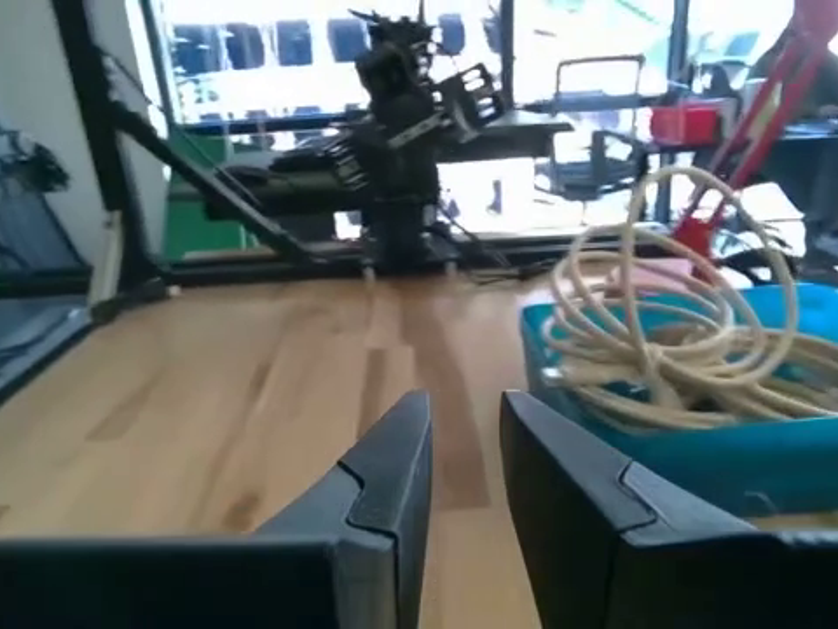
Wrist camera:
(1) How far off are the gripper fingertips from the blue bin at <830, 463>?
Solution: It measures 30.0 centimeters.
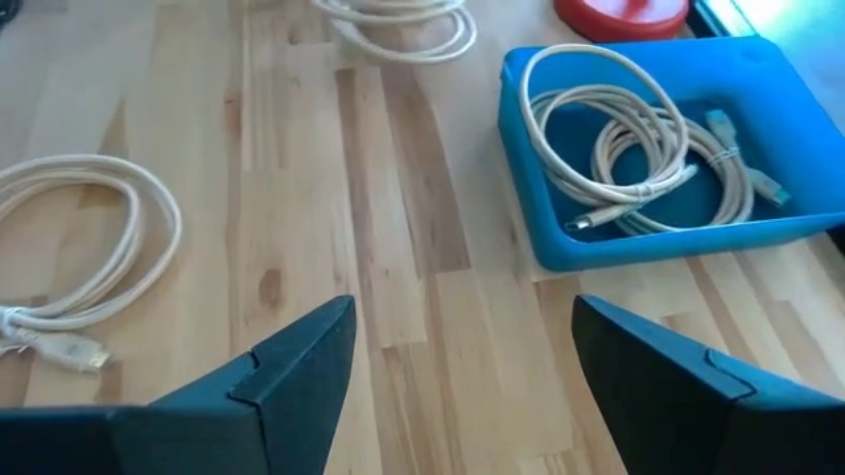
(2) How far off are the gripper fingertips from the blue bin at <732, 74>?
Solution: It measures 44.8 centimeters.
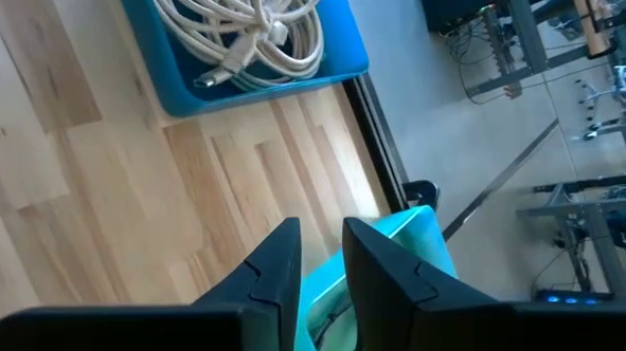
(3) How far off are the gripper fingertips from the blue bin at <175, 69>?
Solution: It measures 21.5 centimeters.
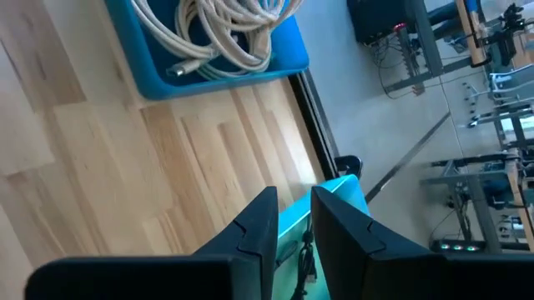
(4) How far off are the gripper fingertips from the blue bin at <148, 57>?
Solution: It measures 22.1 centimeters.
